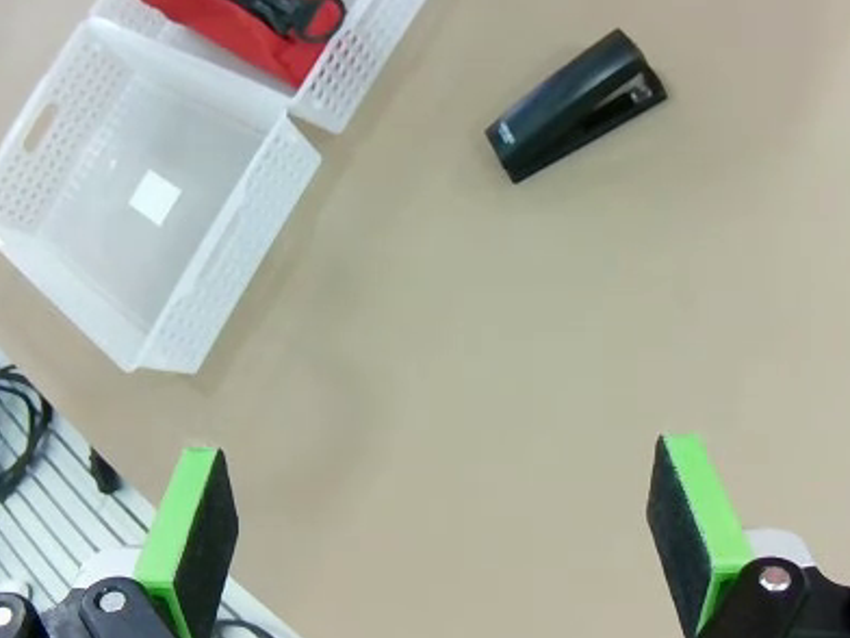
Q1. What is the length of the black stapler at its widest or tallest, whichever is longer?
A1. 4.3 inches

